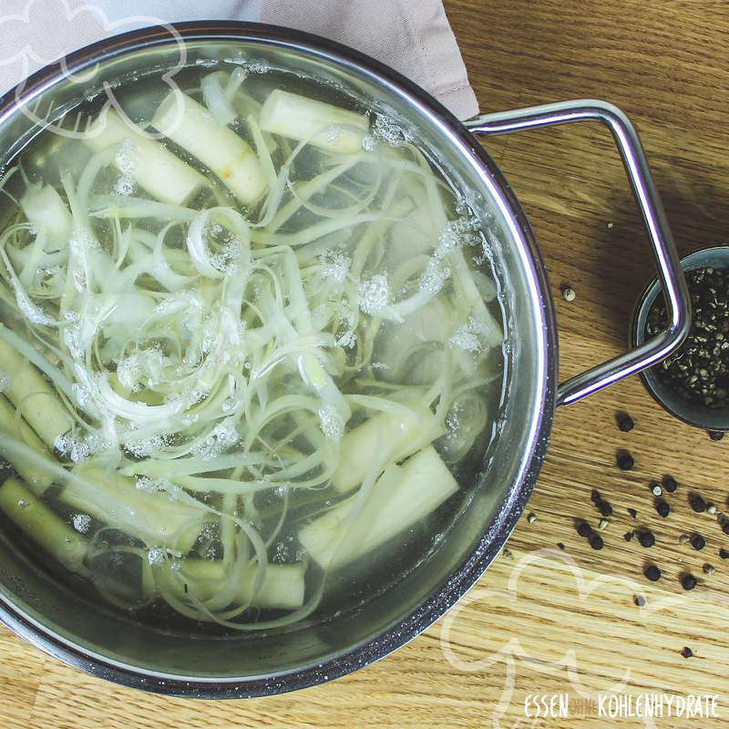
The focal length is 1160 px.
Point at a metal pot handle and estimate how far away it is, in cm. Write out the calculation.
Position in the image: (649, 220)
Edge pixels: (575, 102), (654, 362)
Apparent size = √((654 − 575)² + (362 − 102)²) = 272 px
Real size ≈ 8.8 cm
Distance from the camera = focal length × real size / apparent size = 1160 × 8.8 / 272 = 37.5 cm
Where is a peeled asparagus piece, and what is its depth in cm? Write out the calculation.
Position in the image: (379, 511)
Edge pixels: (310, 555), (446, 467)
Apparent size = √((446 − 310)² + (555 − 467)²) = 162 px
Real size ≈ 5.6 cm
Distance from the camera = focal length × real size / apparent size = 1160 × 5.6 / 162 = 40.1 cm
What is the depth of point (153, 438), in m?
0.389
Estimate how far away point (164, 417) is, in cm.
38.8
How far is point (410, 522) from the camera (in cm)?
40.2
